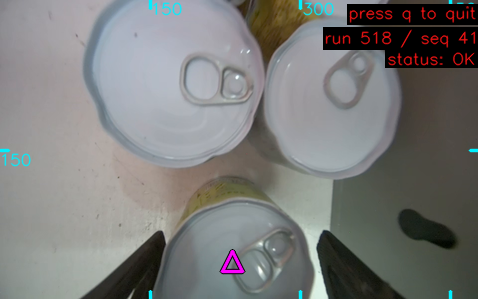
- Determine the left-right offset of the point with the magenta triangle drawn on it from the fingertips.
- left by 0.3 cm
